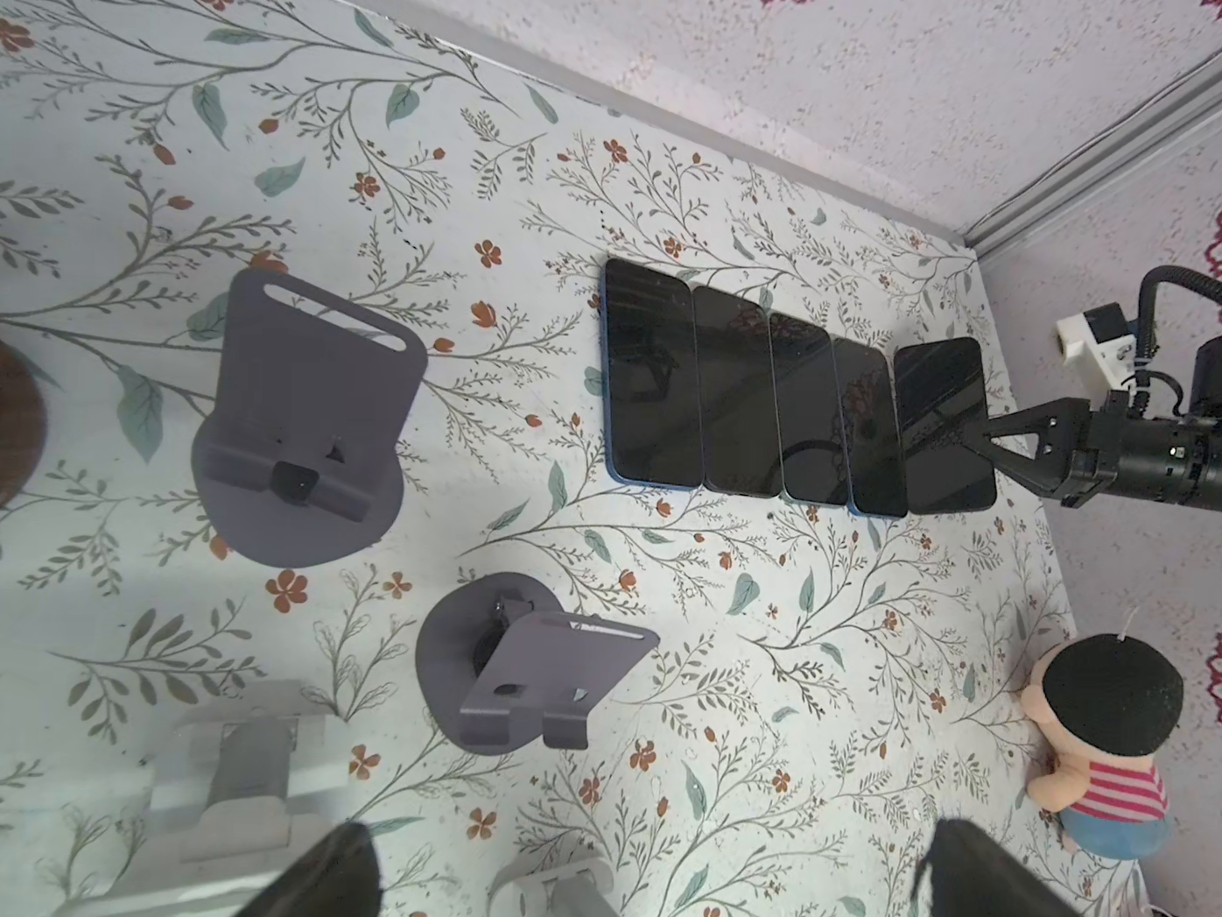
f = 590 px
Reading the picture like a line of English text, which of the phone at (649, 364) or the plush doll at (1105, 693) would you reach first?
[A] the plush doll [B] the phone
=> B
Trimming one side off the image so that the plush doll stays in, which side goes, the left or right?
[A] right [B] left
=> B
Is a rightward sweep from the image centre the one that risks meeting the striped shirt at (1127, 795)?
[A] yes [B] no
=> A
